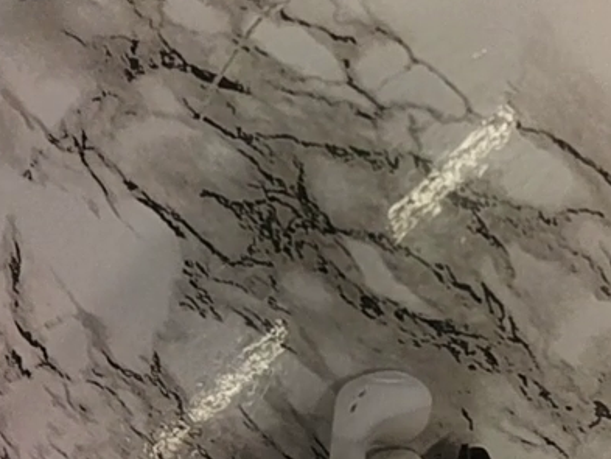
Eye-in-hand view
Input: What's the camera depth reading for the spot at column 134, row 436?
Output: 4.0 inches
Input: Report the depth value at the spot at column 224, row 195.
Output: 4.1 inches
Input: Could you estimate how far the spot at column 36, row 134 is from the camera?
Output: 4.2 inches
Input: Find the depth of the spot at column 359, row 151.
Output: 4.0 inches
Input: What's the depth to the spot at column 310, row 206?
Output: 4.0 inches
